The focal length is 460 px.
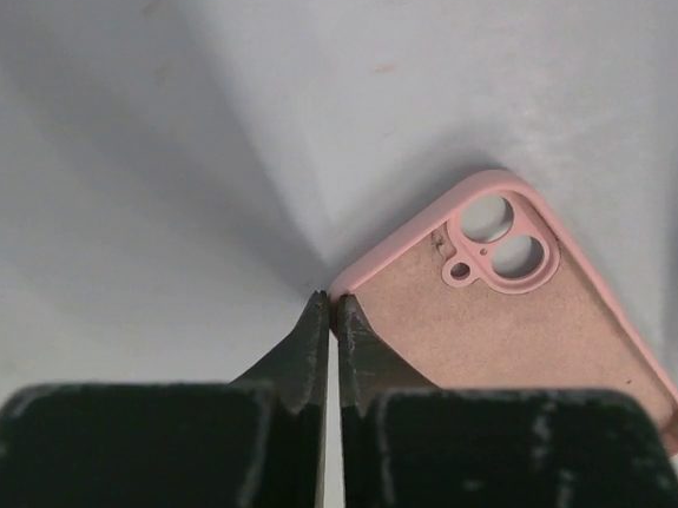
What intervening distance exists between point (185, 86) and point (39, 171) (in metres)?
0.048

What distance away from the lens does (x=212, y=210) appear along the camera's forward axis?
132 millimetres

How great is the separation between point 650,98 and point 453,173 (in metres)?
0.057

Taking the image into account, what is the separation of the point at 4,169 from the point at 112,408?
0.122m

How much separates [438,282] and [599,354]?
71 mm

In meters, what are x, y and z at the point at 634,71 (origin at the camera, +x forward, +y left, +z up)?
(0.119, -0.079, 0.049)

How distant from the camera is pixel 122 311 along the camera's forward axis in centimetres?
14.7

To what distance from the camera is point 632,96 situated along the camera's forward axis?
12.3 centimetres

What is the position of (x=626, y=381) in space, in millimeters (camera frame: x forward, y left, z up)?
(173, -110, -49)

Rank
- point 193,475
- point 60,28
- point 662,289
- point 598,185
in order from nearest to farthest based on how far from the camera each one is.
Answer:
point 193,475, point 60,28, point 598,185, point 662,289

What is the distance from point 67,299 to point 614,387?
0.650 ft

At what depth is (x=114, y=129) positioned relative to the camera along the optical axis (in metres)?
0.119

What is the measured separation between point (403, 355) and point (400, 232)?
0.048m

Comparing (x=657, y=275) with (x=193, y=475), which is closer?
(x=193, y=475)

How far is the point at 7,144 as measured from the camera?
0.119 meters

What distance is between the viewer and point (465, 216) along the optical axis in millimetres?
136

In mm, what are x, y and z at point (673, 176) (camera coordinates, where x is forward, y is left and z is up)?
(135, -101, 23)

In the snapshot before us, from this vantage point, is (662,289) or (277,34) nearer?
(277,34)

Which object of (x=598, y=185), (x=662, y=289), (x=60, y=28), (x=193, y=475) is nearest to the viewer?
(x=193, y=475)

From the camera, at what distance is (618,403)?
3.2 centimetres

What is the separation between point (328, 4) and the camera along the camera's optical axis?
107 millimetres

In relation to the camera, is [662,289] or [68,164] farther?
[662,289]

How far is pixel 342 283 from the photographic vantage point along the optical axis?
141 mm
